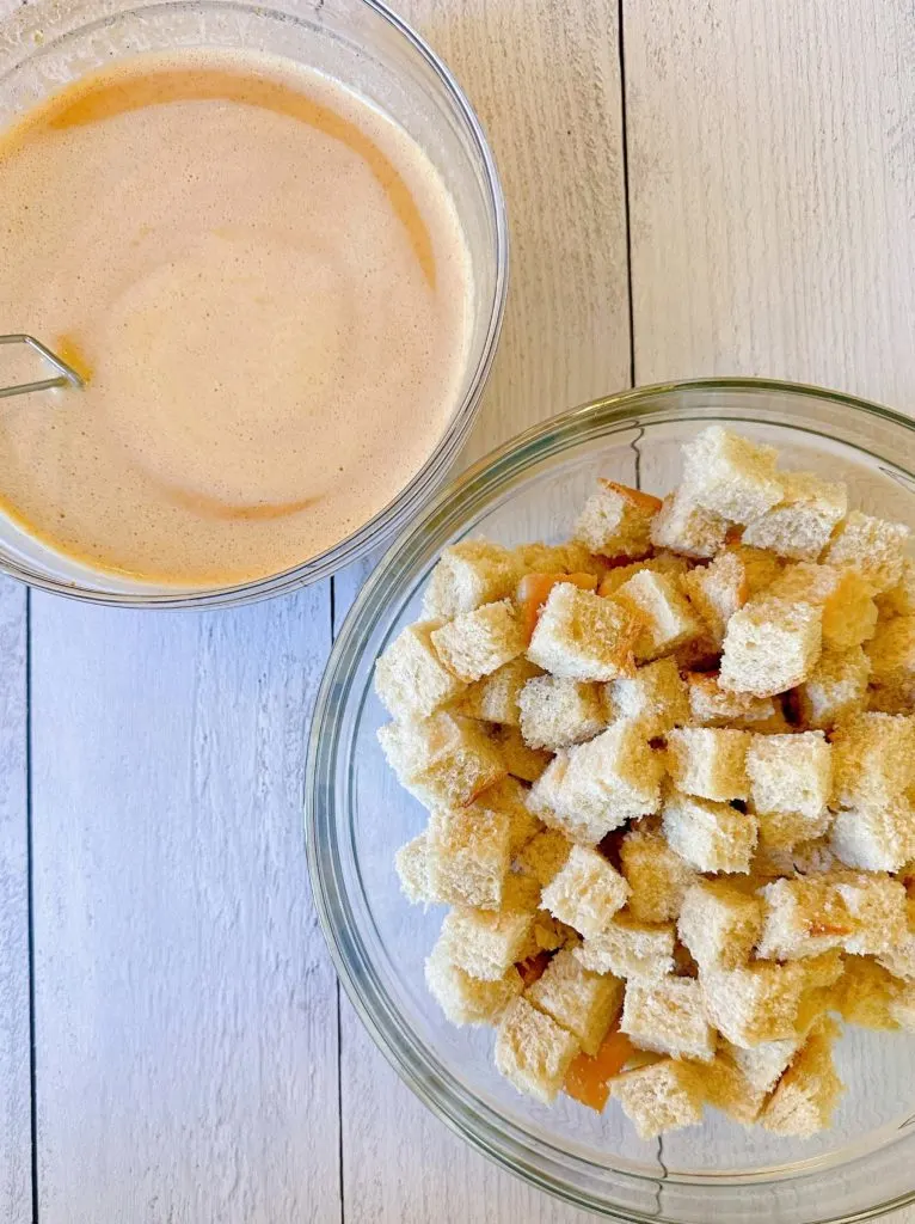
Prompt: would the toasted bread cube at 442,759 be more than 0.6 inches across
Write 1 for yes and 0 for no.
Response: 1

